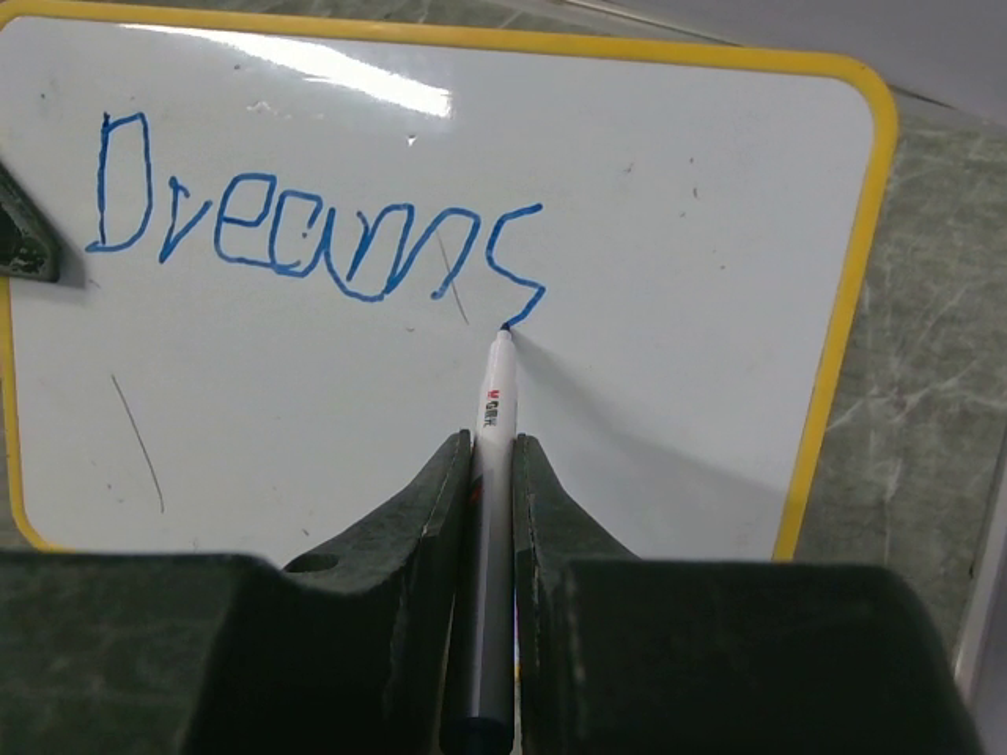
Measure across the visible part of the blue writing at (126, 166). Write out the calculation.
Real size ≈ 4.6 cm
Edges: (115, 251), (133, 114)
Size in pixels = √((133 - 115)² + (251 - 114)²) = 138 px
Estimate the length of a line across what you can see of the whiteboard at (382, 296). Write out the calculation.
Real size ≈ 25.9 cm
Edges: (65, 275), (846, 327)
Size in pixels = √((846 - 65)² + (327 - 275)²) = 783 px
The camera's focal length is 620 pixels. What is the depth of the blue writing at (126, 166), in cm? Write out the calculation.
Distance from the camera = focal length · real size / size in pixels = 620 · 4.6 / 138 = 20.7 cm
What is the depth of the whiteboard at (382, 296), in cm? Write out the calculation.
Distance from the camera = focal length · real size / size in pixels = 620 · 25.9 / 783 = 20.5 cm
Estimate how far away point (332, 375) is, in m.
0.20
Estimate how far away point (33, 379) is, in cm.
23.2
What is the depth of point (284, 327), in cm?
20.3
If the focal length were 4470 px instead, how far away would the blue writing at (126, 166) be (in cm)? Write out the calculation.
Distance from the camera = focal length · real size / size in pixels = 4470 · 4.6 / 138 = 149.0 cm
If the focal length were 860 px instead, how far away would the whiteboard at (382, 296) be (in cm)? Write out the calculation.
Distance from the camera = focal length · real size / size in pixels = 860 · 25.9 / 783 = 28.4 cm
